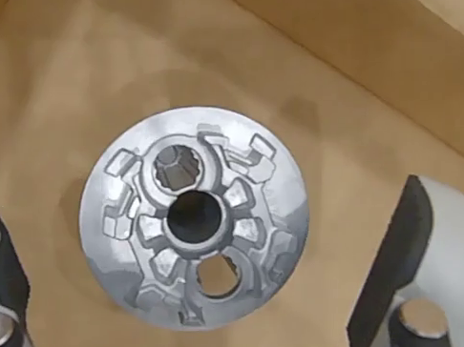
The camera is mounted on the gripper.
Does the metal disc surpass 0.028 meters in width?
yes
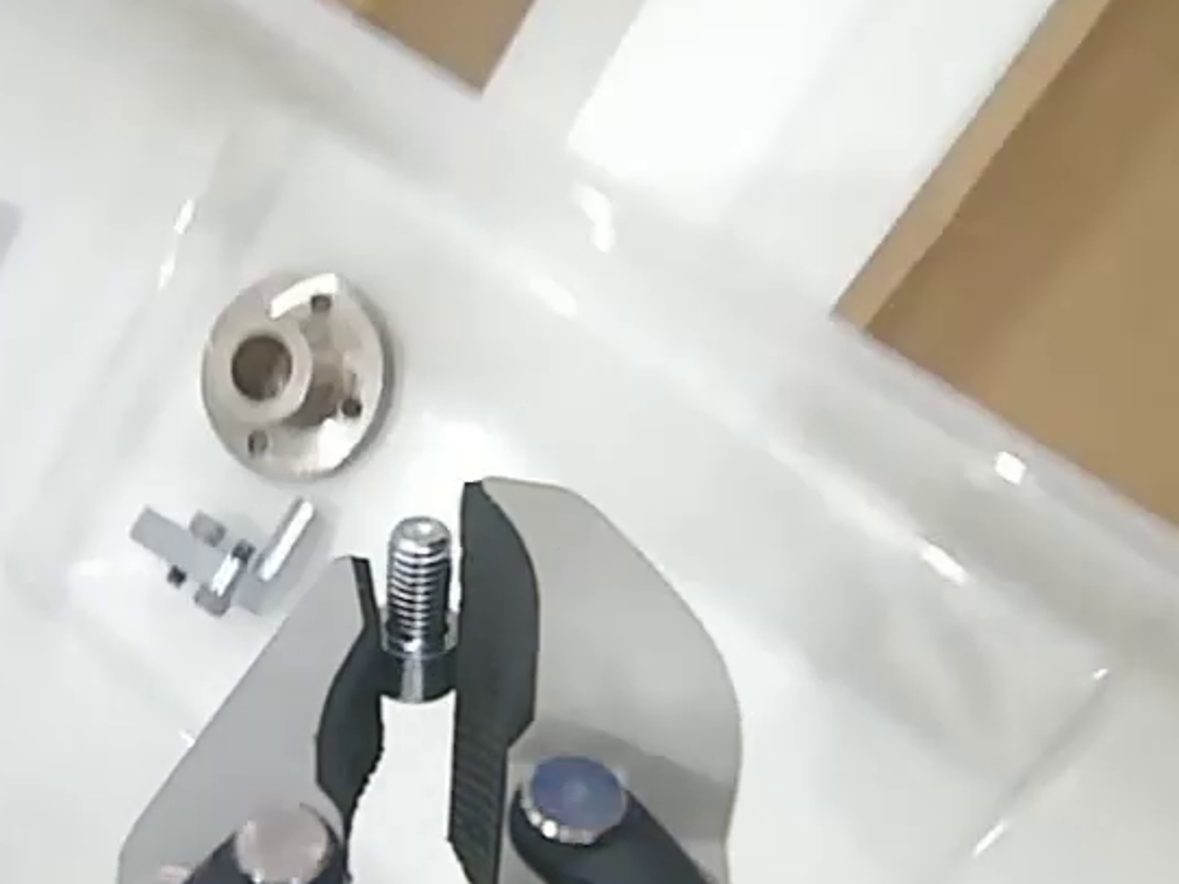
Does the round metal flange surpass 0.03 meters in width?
yes
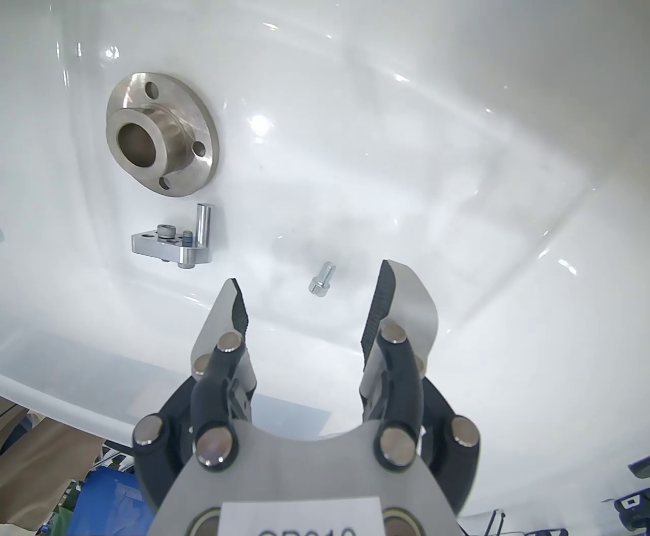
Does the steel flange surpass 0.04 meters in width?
yes
